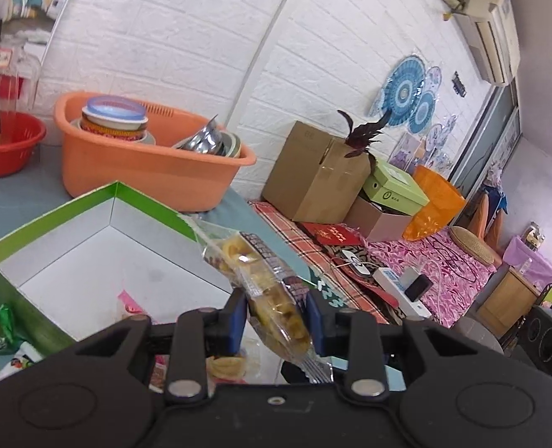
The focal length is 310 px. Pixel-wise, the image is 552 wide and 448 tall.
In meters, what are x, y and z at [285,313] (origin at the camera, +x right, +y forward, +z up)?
(0.004, 0.127, -0.038)

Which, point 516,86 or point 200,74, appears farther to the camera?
point 516,86

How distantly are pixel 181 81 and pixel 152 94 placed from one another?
68 mm

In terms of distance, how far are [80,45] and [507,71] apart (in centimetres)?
187.9

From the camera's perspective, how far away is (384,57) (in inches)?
34.66

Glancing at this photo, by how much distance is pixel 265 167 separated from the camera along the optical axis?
34.71 inches

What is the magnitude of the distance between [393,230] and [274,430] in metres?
1.109

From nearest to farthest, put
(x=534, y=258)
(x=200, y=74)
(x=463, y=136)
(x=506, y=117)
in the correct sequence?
(x=200, y=74) < (x=463, y=136) < (x=534, y=258) < (x=506, y=117)

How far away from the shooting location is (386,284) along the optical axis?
744mm

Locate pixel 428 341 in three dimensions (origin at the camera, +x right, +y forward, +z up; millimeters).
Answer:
(45, 79, -34)

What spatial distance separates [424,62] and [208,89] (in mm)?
908

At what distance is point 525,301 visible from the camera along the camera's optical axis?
181.6cm

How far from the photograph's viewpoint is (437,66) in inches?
42.88

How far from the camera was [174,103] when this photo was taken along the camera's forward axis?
606 millimetres

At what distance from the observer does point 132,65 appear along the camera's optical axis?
0.498 metres

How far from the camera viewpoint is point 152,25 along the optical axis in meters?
0.468

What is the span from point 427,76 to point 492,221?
2.347 m

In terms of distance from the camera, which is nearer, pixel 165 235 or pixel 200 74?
pixel 165 235

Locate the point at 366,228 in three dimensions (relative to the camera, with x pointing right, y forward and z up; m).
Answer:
(0.293, 0.982, -0.013)

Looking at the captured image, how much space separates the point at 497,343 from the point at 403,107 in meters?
1.132

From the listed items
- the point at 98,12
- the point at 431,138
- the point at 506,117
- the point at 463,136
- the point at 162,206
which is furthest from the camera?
the point at 506,117

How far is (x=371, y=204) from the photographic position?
967 millimetres

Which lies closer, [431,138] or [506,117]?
[431,138]
